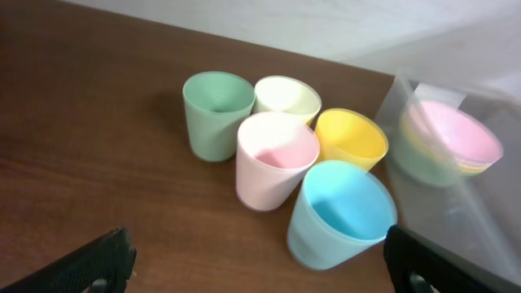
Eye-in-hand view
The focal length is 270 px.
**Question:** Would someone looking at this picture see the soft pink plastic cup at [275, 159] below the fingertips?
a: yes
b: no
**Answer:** b

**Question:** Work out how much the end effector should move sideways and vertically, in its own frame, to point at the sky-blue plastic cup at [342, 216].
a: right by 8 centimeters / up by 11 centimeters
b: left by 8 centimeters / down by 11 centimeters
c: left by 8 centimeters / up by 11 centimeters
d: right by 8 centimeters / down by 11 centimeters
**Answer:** d

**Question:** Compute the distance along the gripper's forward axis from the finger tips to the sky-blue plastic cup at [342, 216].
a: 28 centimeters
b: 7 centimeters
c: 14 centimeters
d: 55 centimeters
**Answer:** c

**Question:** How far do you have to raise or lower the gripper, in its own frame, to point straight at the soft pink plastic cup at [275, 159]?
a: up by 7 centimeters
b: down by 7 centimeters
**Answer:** b

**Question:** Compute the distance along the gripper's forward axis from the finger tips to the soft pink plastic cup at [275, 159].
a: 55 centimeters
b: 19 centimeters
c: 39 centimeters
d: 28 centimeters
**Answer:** b

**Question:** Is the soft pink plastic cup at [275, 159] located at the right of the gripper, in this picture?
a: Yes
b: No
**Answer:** a

